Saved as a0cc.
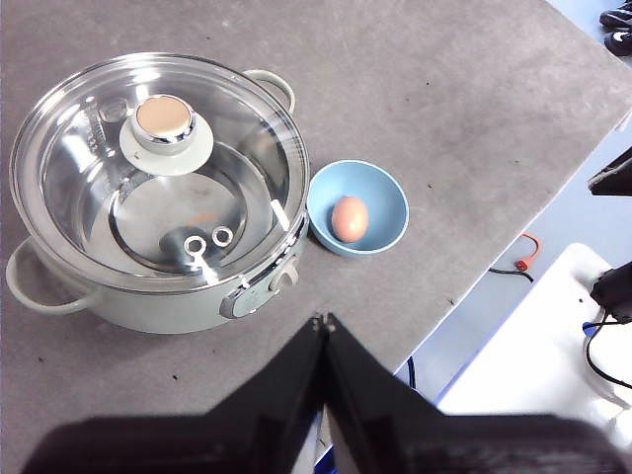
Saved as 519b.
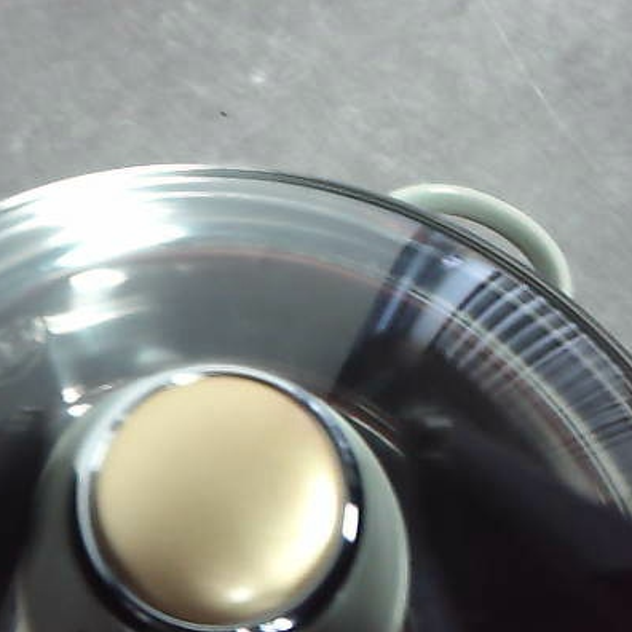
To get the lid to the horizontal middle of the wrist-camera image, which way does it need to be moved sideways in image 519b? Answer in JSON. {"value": "right"}
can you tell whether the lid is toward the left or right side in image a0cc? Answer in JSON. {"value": "left"}
